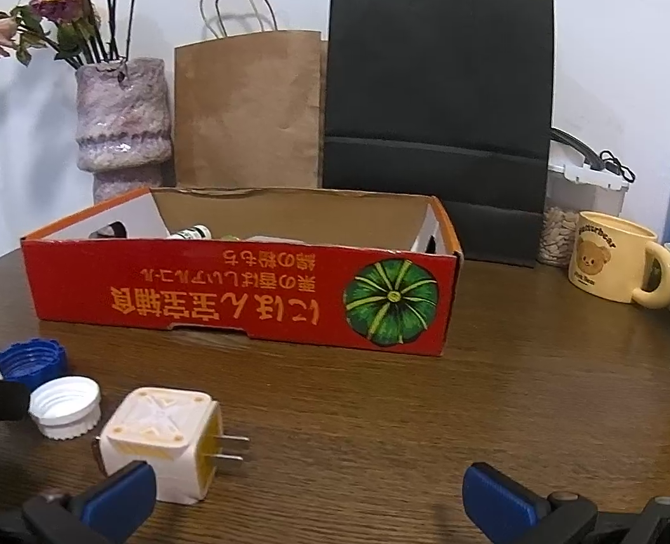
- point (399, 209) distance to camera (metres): 0.499
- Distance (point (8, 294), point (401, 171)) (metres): 0.440
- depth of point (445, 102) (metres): 0.490
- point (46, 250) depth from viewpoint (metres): 0.312
